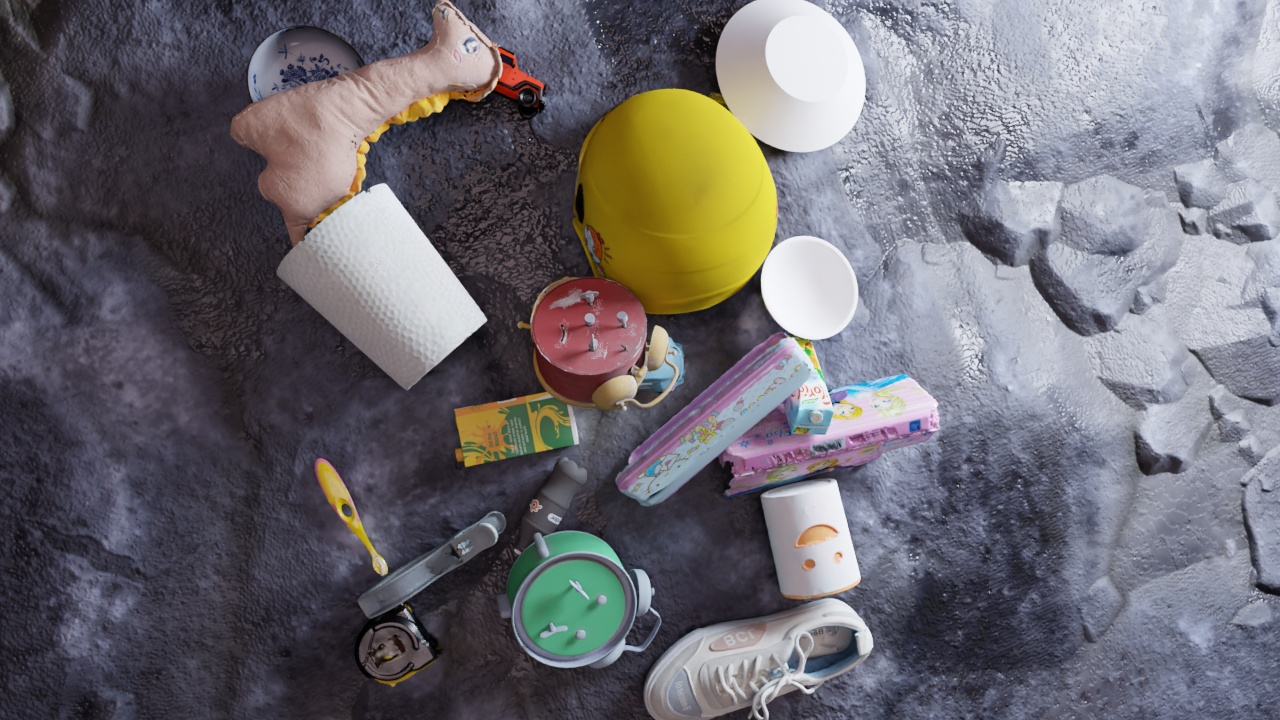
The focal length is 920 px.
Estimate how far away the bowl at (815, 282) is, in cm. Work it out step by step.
Edge pixels: (809, 235), (809, 340)
Actual size: about 11.1 cm
Size in pixels = 340 - 235 = 105 px
Distance from the camera = focal length * actual size / size in pixels = 920 * 11.1 / 105 = 97.3 cm
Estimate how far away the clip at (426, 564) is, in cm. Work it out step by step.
Edge pixels: (361, 610), (505, 522)
Actual size: about 16.8 cm
Size in pixels = sqrt((505 - 361)^2 + (610 - 522)^2) = 169 px
Distance from the camera = focal length * actual size / size in pixels = 920 * 16.8 / 169 = 91.5 cm
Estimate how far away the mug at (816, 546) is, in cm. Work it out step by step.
Edge pixels: (798, 482), (824, 597)
Actual size: about 12.1 cm
Size in pixels = sqrt((824 - 798)^2 + (597 - 482)^2) = 118 px
Distance from the camera = focal length * actual size / size in pixels = 920 * 12.1 / 118 = 94.3 cm
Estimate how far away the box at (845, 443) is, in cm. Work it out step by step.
Edge pixels: (720, 459), (937, 404)
Actual size: about 23.3 cm
Size in pixels = sqrt((937 - 720)^2 + (459 - 404)^2) = 224 px
Distance from the camera = focal length * actual size / size in pixels = 920 * 23.3 / 224 = 95.7 cm
